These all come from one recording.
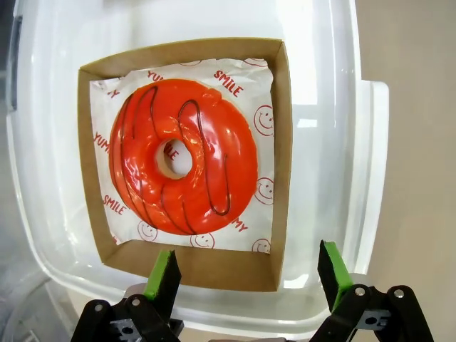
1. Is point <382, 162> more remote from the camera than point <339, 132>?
no
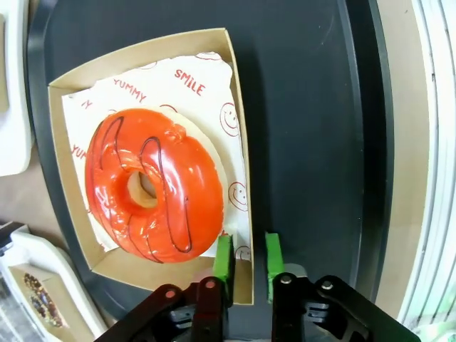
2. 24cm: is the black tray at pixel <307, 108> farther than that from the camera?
no
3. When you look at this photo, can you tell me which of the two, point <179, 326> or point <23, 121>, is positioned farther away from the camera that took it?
point <23, 121>
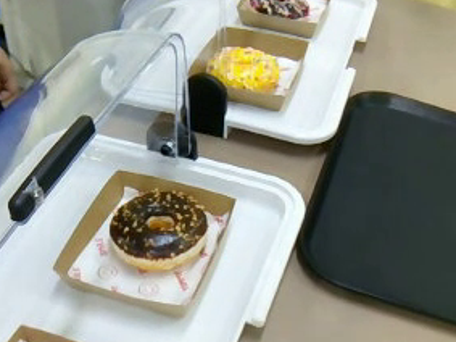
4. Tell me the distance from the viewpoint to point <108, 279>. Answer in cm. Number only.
52.4
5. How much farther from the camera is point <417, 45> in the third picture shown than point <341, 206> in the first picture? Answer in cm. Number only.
77.2
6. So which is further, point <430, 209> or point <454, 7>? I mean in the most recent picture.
point <454, 7>
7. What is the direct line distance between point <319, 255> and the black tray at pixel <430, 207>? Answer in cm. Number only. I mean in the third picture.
15.8
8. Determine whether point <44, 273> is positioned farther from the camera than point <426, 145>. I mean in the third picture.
no
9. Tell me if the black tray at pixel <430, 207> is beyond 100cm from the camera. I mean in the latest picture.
no
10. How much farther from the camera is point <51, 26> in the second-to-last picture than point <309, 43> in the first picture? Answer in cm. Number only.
2.2
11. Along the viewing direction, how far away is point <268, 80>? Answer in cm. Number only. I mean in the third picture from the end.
13.9
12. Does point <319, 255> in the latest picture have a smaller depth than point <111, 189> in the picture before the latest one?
no
